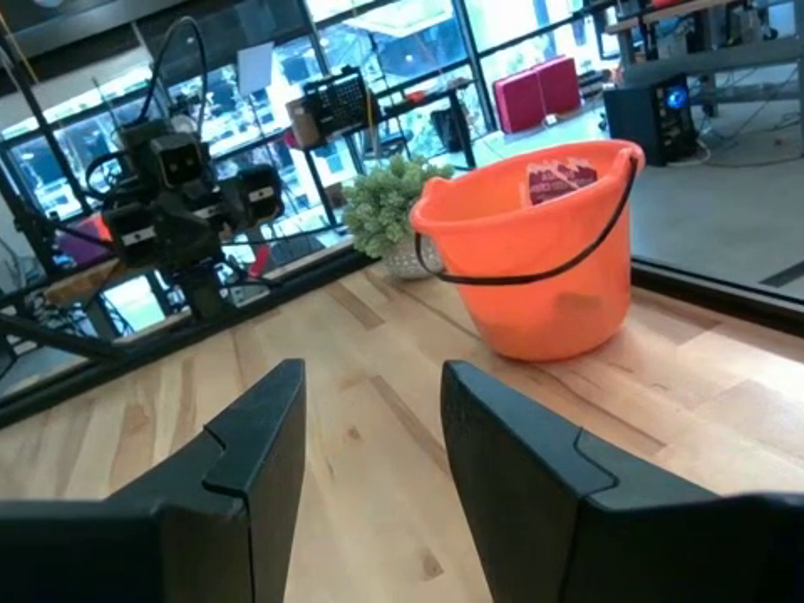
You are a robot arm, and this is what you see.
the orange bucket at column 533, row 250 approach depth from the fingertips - 0.239 m.
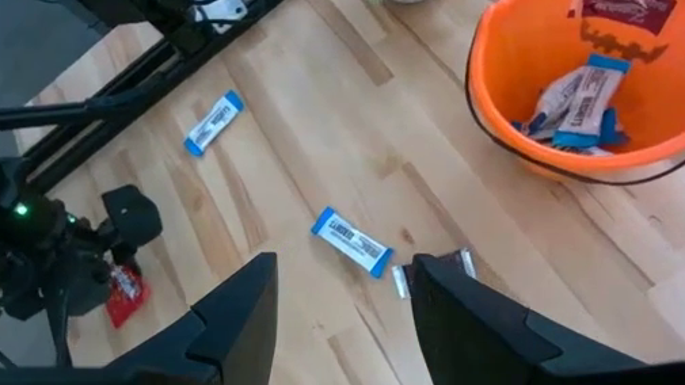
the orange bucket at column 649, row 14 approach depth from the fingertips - 0.273 m.
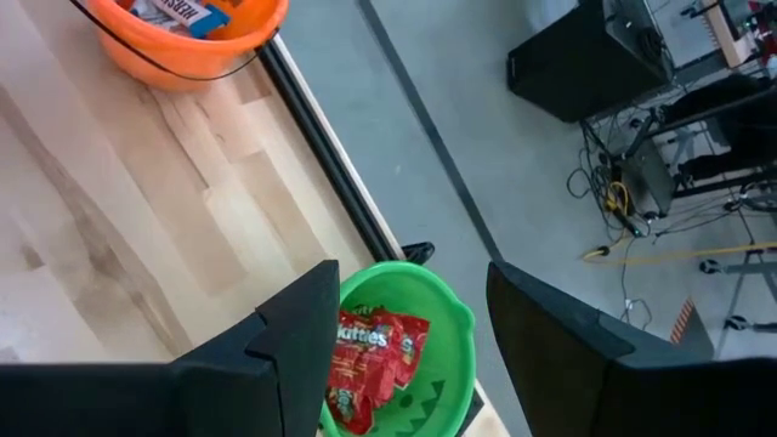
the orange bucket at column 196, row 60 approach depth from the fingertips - 0.233 m.
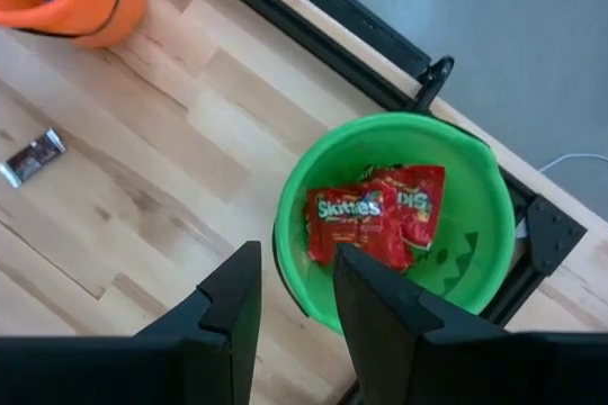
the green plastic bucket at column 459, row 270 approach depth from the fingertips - 0.160 m.
